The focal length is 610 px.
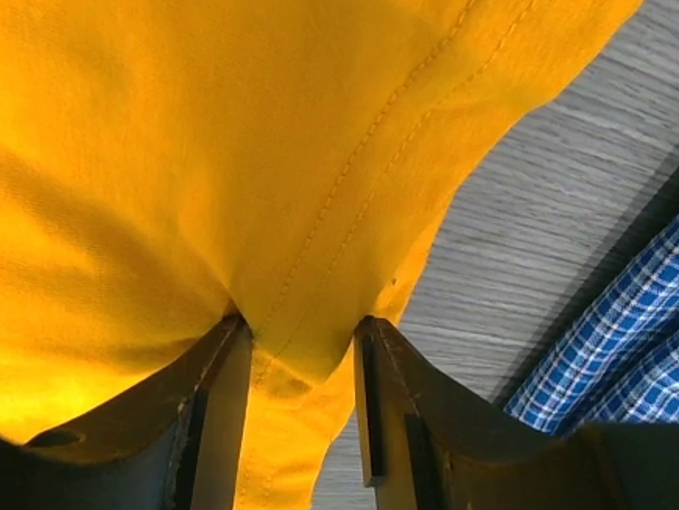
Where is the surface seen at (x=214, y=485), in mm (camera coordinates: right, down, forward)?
(-22, 40, 105)

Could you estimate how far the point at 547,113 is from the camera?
0.444 ft

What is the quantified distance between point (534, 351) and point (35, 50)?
0.524 ft

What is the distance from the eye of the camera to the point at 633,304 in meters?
0.16

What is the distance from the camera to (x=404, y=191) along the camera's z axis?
0.12m

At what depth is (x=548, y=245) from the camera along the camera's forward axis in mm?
163

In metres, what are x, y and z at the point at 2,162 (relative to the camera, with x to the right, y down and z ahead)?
(-0.060, -0.016, 0.105)

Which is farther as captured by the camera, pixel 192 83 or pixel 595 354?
pixel 595 354

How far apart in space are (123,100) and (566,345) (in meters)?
0.14

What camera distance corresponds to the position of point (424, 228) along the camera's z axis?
0.14 metres

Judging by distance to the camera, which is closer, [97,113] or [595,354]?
[97,113]

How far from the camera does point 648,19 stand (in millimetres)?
127

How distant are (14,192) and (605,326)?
0.15 meters

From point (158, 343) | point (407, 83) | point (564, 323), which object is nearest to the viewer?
point (407, 83)

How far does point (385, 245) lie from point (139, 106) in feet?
0.19

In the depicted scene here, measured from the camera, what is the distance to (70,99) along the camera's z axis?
102 mm

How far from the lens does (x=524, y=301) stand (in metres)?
0.18

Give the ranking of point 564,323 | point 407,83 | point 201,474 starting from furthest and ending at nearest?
point 564,323 → point 407,83 → point 201,474

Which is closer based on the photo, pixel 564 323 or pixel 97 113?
pixel 97 113

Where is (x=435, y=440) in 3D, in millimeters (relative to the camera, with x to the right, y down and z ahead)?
(11, 22, 73)

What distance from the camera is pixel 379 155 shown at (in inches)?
4.72

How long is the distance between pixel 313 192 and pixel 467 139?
0.03 meters

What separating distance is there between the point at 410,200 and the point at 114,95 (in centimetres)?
6.0
